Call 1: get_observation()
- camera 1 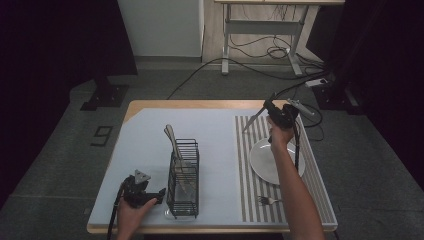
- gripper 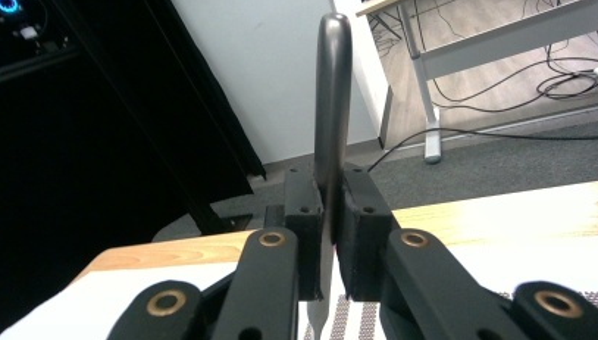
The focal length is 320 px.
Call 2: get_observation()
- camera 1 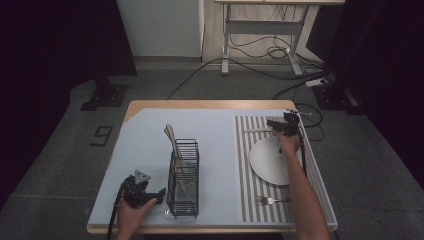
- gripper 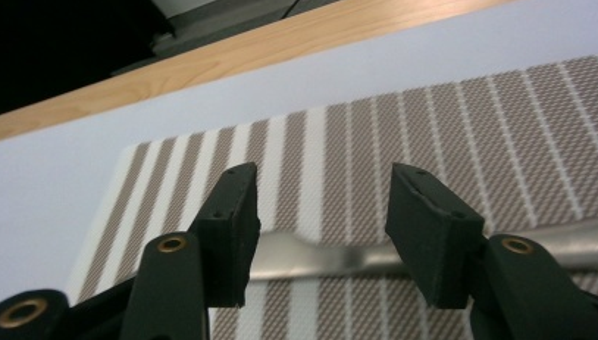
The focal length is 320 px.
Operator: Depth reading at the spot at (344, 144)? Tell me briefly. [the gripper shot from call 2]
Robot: 156 millimetres or so.
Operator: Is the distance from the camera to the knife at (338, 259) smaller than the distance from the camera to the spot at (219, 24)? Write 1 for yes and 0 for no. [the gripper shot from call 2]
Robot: 1
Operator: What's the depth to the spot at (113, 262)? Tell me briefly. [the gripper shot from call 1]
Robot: It's 555 millimetres away.
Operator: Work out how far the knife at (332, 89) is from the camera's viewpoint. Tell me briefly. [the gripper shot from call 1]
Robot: Depth: 81 millimetres.
